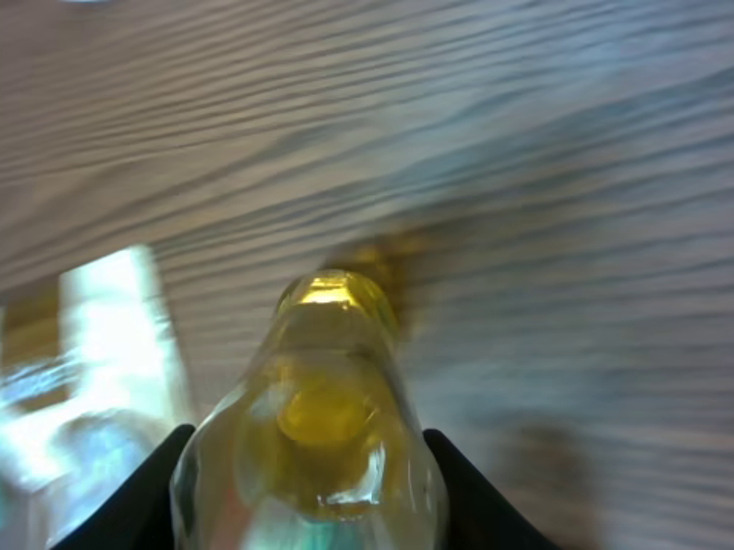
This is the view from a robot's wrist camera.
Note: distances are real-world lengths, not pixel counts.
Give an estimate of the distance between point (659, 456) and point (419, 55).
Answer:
I'd say 0.159 m.
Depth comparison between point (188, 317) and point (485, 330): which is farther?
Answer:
Point (188, 317), it's more distant.
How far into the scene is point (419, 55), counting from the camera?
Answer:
Around 0.169 m.
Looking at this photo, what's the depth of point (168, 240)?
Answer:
0.220 m, roughly.
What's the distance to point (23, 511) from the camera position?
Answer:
Estimated at 0.315 m.
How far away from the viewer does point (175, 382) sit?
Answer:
About 0.238 m from the camera.
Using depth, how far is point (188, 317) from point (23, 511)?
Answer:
About 0.223 m.
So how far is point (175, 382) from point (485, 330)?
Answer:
That's roughly 0.151 m.
